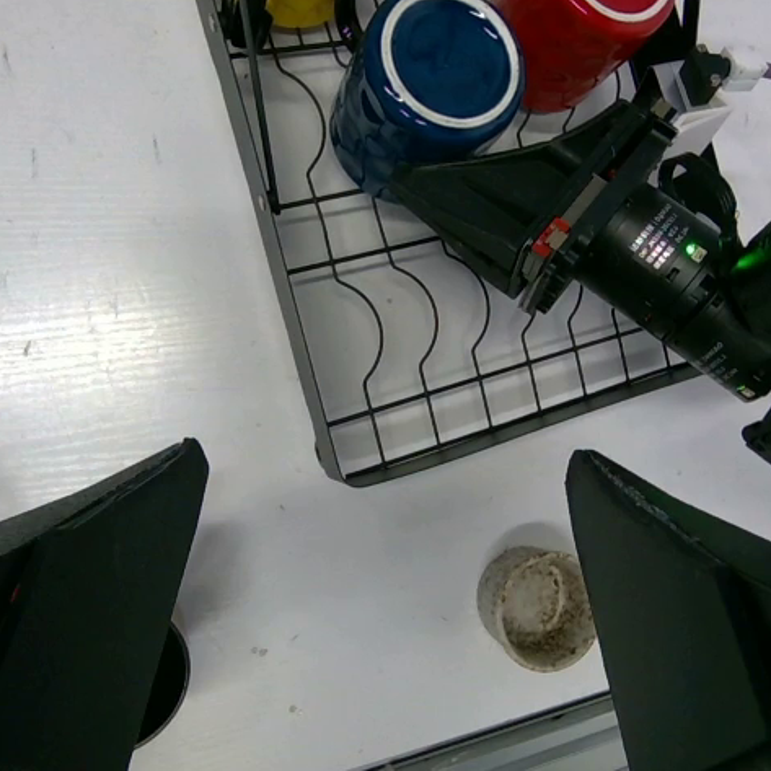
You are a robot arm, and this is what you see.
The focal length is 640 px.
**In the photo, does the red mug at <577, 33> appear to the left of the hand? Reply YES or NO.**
NO

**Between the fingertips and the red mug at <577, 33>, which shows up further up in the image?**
the red mug at <577, 33>

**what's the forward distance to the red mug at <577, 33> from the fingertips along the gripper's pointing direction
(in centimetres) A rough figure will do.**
approximately 28 centimetres

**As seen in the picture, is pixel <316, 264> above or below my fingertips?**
above

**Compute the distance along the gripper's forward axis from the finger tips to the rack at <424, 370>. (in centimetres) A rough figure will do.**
approximately 18 centimetres

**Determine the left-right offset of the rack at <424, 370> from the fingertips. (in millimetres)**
right 13 millimetres

